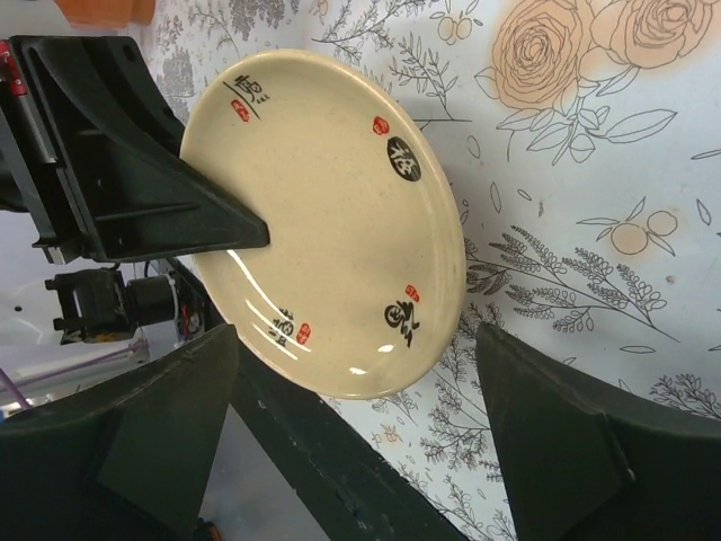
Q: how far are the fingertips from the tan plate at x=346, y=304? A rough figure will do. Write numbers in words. Fifty-eight millimetres
